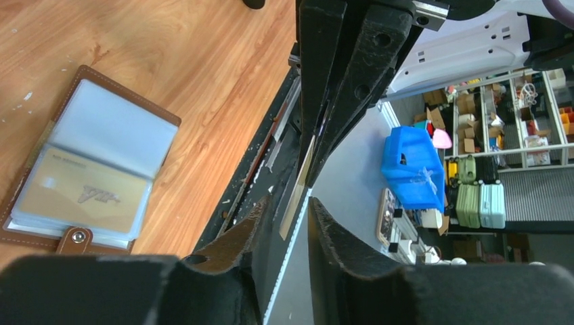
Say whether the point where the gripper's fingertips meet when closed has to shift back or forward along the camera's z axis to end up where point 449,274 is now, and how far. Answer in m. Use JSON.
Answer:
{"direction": "back", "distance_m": 0.117}

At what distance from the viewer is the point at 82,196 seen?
0.828 ft

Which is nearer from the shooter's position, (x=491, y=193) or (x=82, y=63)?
(x=82, y=63)

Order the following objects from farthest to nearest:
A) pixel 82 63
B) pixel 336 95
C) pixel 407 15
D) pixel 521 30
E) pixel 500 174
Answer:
pixel 500 174 > pixel 521 30 > pixel 82 63 > pixel 336 95 > pixel 407 15

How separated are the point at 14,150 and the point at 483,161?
4797 millimetres

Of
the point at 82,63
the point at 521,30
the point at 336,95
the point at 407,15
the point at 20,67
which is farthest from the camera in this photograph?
the point at 521,30

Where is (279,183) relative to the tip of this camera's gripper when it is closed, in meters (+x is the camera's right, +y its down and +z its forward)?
(-0.019, 0.012, 0.328)

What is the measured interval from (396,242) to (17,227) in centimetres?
79.4

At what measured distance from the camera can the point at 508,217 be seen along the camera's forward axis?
141.31 inches

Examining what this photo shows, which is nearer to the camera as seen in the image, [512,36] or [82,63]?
[82,63]

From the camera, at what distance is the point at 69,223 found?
9.60 inches

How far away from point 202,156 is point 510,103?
533.9 centimetres

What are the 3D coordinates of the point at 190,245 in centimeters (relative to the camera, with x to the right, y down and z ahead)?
(-11.9, 9.4, 34.1)

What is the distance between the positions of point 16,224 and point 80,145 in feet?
0.246

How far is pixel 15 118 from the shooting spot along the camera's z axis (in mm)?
233

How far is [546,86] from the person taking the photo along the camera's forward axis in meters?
4.233

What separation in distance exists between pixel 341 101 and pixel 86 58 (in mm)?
258

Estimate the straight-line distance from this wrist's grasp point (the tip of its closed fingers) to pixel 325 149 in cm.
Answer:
5.6

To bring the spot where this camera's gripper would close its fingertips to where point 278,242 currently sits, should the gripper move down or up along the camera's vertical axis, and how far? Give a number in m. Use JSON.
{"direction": "down", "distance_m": 0.103}

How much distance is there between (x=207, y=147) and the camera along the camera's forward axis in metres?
0.375

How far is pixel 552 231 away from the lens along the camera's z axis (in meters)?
3.332

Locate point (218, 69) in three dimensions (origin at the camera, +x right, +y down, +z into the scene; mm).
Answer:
(-102, -133, 406)

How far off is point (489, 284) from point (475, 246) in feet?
15.400

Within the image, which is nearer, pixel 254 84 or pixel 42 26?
pixel 42 26

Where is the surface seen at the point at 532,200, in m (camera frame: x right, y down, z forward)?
(2.967, 0.430, 3.572)

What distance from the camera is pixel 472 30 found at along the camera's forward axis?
1.335 feet

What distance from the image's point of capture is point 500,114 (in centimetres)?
441.1
